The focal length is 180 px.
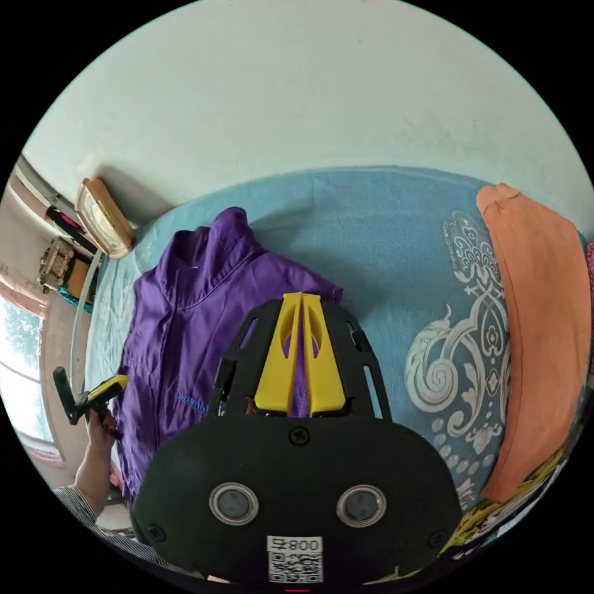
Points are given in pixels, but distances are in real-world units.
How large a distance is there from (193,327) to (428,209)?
329 millimetres

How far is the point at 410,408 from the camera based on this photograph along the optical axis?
117 millimetres

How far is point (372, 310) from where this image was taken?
0.506 ft

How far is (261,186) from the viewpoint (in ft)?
0.849

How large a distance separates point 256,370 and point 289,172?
302mm

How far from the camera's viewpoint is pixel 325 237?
19.0cm

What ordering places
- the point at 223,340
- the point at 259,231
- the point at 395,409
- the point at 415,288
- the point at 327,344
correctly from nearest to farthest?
the point at 327,344 → the point at 395,409 → the point at 415,288 → the point at 223,340 → the point at 259,231

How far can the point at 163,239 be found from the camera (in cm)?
32.4

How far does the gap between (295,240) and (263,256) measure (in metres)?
0.045

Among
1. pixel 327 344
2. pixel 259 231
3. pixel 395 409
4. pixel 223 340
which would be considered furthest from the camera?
pixel 259 231

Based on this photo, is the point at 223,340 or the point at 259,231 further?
the point at 259,231

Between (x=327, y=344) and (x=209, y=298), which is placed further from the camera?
(x=209, y=298)

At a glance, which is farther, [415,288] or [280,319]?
[415,288]

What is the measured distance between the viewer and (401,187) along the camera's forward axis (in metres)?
0.183

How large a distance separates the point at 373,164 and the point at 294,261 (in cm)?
20.5

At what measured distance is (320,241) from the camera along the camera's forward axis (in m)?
0.192

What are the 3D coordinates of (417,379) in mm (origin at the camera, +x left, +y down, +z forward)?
(-106, 73, 123)

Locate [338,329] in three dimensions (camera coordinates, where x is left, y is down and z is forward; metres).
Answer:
(-0.021, 0.017, 0.088)

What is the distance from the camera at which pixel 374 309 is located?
0.505 ft

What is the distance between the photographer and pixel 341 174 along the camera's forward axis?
0.216 m

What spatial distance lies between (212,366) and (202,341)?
3.3cm

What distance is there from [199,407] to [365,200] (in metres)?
0.318

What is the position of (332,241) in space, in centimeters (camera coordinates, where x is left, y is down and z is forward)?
(-3.9, -6.1, 18.7)
